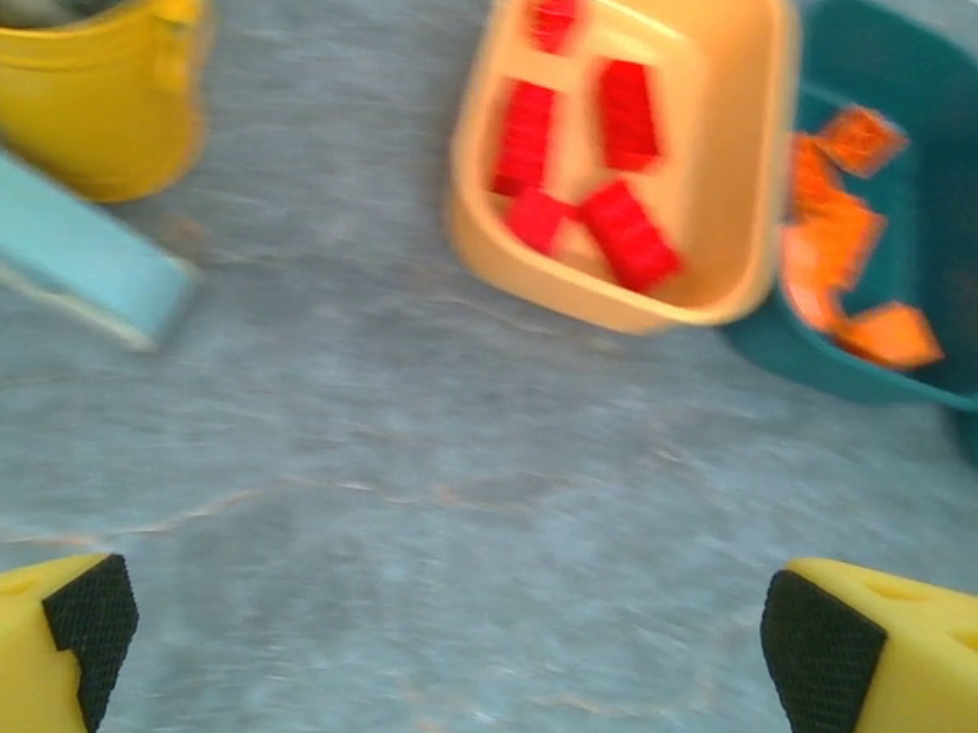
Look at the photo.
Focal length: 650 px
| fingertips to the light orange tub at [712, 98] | 16.7 centimetres right, 3.5 centimetres up, 37.6 centimetres forward |
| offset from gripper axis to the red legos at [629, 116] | 10.4 centimetres right, 2.9 centimetres up |
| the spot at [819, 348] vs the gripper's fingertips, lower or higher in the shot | higher |
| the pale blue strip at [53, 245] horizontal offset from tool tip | 15.3 centimetres left |
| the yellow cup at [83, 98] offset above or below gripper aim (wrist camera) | 5.1 centimetres up |
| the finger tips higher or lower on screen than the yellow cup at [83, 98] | lower |
